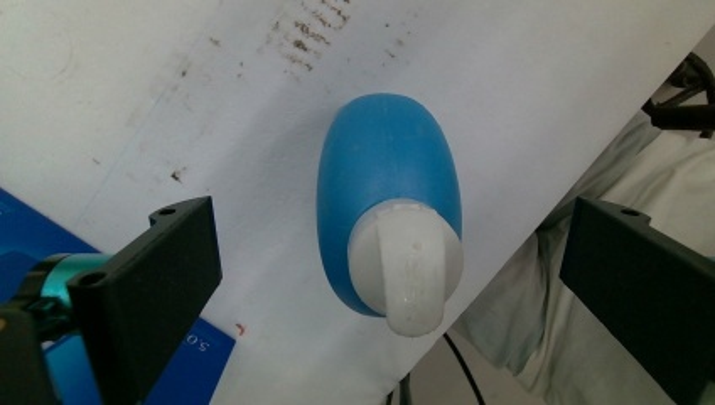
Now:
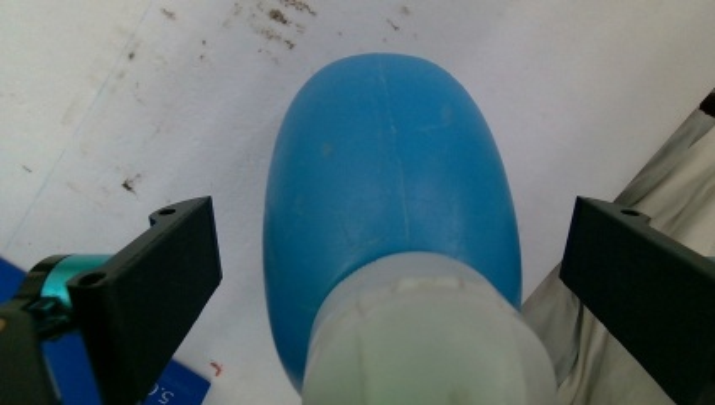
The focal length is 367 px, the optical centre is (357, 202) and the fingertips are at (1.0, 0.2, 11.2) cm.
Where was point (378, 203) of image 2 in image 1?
[383, 175]
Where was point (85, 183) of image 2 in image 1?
[141, 173]
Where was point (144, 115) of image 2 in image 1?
[191, 120]
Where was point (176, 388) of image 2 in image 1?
[210, 341]
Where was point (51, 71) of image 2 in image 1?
[120, 84]
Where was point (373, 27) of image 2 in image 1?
[374, 55]
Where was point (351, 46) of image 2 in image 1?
[357, 69]
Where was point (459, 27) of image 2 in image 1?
[442, 56]
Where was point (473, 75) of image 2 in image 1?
[453, 94]
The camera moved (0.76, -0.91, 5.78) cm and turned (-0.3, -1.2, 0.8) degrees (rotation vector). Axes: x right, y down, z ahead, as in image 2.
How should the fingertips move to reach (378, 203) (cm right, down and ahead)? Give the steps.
Match in image 1: (383, 175)
Lens distortion: small, but the point shifts too little to triangulate reliably
Estimated depth ≈ 9.6 cm
Right of the camera = (x − centre x) × depth ÷ focal length = (378 − 357) × 9.6 ÷ 367 = 0.5 cm
Down from the camera = (y − centre y) × depth ÷ focal length = (203 − 202) × 9.6 ÷ 367 = 0.0 cm
From the fingertips = (right, down, depth) − fingertips = (0.5, 0.0, 9.6) − (1.0, 0.2, 11.2) = (-0.5, -0.2, -1.6) cm
Would closing now pinch that exact spot? yes
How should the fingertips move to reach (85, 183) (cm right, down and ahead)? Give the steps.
Match in image 1: (141, 173)
Lens distortion: small
Corrected for the turn = (141, 173) rotated by (0.3, 1.2, -0.8) degrees = (151, 174)
Parallax in x = 151 − 85 = 66 px
Pixels from centre = 151 − 357 = -206 px
Depth = (focal length × move right − pixels from centre × move ahead) ÷ parallax = (367 × 0.76 − (-206) × 5.78) ÷ 66 = (278.92 − (-1190.68)) ÷ 66 = 1469.6 ÷ 66 = 22.3 cm
Right of the camera ≈ -16.7 cm
Down from the camera ≈ -1.2 cm
From the fingertips = (right, down, depth) − fingertips = (-16.7, -1.2, 22.3) − (1.0, 0.2, 11.2) = (-17.7, -1.4, 11.1) cm
Would closing now pinch that exact spot? no
